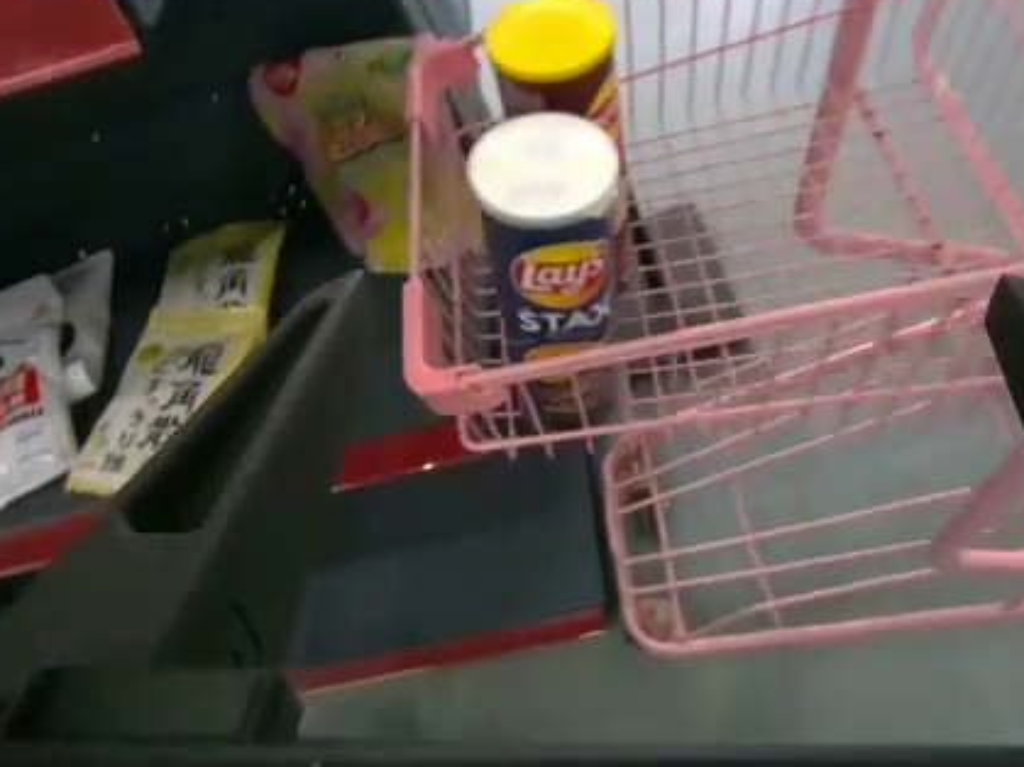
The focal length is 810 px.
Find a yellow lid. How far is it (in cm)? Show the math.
Pixel: (551, 32)
Opposite edges: (485, 37), (614, 37)
Apparent span = 614 - 485 = 129 px
Real span ≈ 7.0 cm
Depth = focal length · real span / apparent span = 810 · 7.0 / 129 = 44.0 cm
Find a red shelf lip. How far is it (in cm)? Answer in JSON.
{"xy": [28, 30], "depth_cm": 34.7}
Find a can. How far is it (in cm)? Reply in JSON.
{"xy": [546, 157], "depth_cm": 36.8}
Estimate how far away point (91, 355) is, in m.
0.788
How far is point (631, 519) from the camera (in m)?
1.072
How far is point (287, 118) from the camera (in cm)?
69.7
